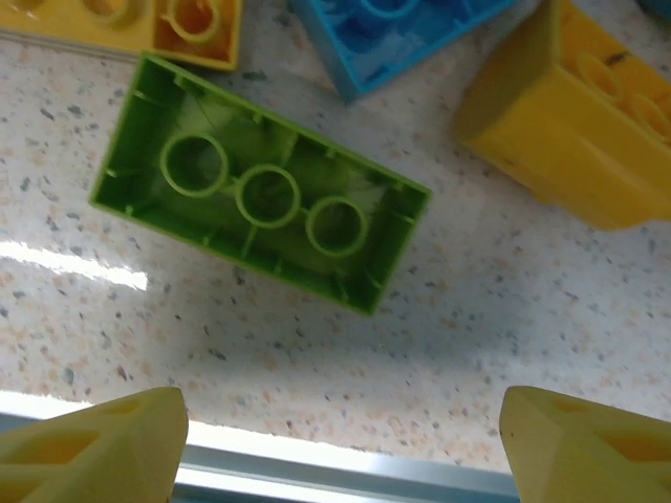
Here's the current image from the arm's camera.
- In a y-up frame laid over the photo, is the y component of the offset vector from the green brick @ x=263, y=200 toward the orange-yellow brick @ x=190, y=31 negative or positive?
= positive
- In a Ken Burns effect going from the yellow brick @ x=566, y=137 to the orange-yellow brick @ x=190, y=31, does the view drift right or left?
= left
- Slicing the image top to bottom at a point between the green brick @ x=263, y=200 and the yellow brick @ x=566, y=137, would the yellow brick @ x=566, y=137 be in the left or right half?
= right
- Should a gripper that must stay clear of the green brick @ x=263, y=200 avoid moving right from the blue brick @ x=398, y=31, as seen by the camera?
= no
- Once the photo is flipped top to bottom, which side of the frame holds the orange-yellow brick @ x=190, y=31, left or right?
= left
